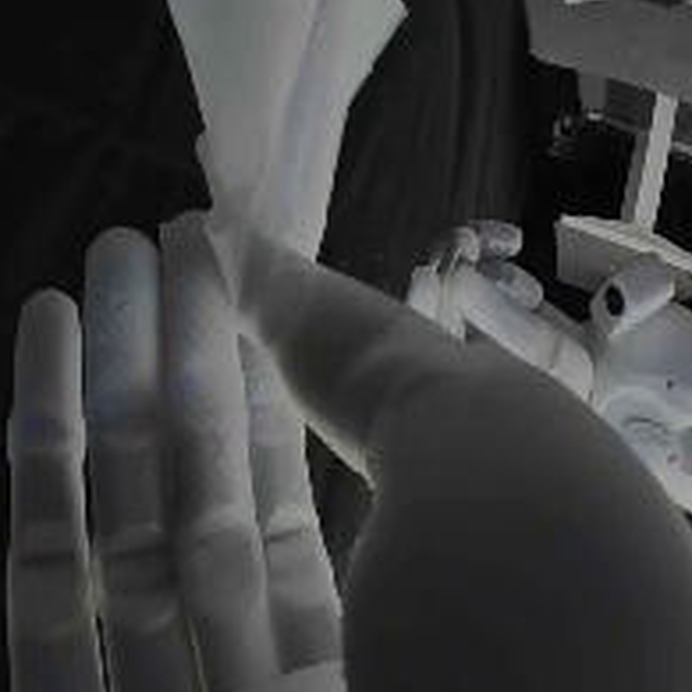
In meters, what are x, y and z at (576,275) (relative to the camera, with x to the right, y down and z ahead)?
(1.067, -0.292, 2.083)

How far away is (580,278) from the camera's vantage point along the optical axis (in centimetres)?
209.1

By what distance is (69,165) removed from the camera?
1.366 ft

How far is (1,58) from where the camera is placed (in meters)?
0.33

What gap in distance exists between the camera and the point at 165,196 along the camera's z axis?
53.3 cm

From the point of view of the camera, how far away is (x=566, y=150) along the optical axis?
2.60 meters

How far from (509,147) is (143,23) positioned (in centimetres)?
175.0

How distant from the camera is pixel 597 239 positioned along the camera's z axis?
150.2cm

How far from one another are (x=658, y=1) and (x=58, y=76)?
621mm

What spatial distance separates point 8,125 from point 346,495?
3.352 feet

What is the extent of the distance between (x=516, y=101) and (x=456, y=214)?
708 mm

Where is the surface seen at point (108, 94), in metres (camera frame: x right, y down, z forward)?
(-0.236, -0.208, 0.431)

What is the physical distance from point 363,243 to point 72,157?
2.117 feet

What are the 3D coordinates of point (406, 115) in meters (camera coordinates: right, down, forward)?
(0.128, -0.408, 1.014)

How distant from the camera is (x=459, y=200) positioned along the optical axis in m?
1.47

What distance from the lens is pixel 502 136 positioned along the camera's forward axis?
5.749 ft

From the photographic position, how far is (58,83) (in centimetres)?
38.2
